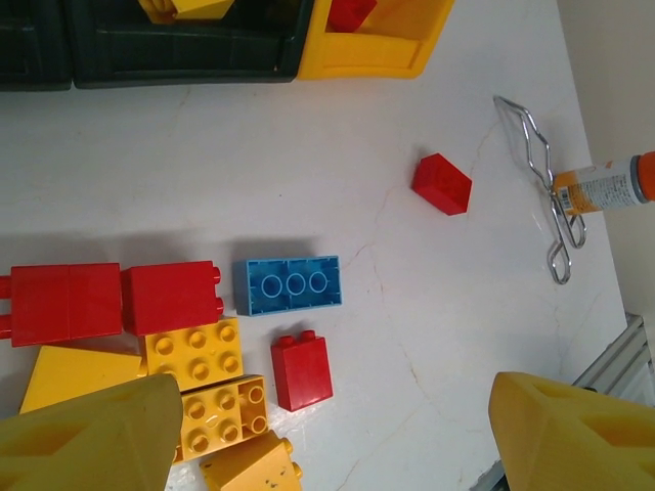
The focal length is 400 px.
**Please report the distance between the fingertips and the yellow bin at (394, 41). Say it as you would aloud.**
Twenty-six centimetres

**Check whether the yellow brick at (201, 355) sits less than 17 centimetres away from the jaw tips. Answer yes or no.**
Yes

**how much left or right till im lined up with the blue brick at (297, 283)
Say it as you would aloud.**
Two centimetres to the left

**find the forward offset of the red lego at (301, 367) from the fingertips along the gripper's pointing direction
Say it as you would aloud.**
Twelve centimetres

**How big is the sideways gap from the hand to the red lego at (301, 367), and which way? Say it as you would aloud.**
Two centimetres to the left

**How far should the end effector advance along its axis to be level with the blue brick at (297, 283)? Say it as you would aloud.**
Fourteen centimetres

